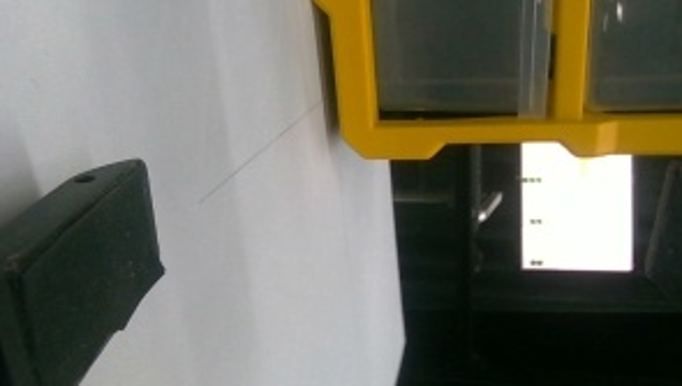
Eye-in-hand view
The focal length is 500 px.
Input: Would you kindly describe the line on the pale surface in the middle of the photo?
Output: A thin, grey diagonal line
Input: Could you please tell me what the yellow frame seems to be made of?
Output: Plastic, it seems
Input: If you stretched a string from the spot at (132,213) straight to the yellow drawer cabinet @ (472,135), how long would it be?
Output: 17.8 cm.
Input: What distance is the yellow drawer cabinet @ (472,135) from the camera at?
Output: 22.7 cm.
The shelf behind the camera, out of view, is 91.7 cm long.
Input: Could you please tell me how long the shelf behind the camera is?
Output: 91.7 cm
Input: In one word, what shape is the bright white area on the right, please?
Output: Rectangle
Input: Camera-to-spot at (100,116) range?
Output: 10.3 cm.
